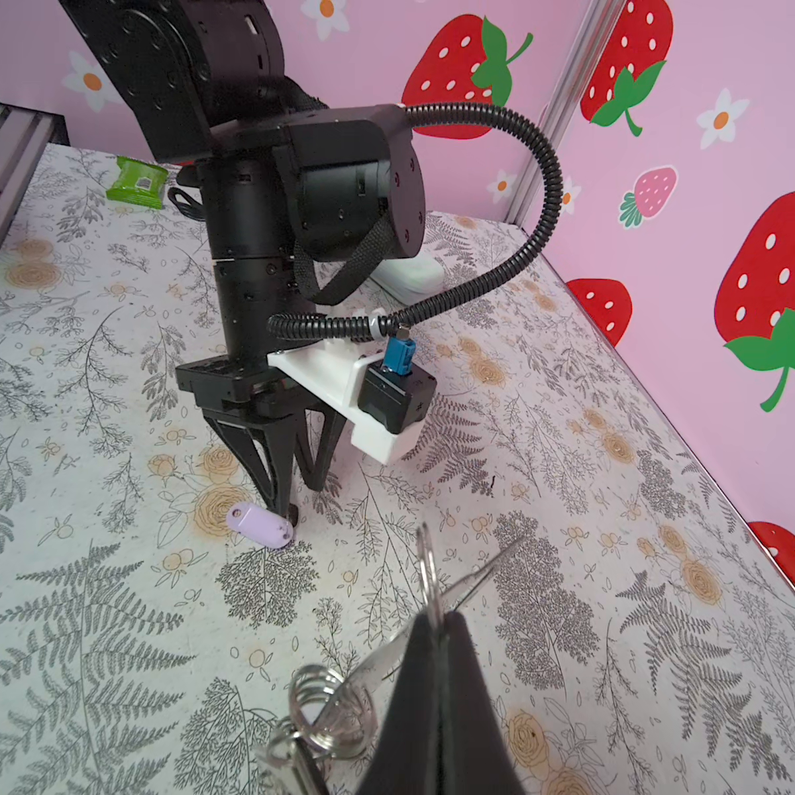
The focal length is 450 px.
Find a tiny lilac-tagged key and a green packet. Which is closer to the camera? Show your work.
Tiny lilac-tagged key: at (250, 520), depth: about 31.8 cm
Green packet: at (140, 183), depth: about 53.4 cm
Comparison: 31.8 < 53.4
Closer to the camera: tiny lilac-tagged key
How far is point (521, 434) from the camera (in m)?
0.48
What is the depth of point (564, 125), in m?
0.79
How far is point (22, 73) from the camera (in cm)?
54.7
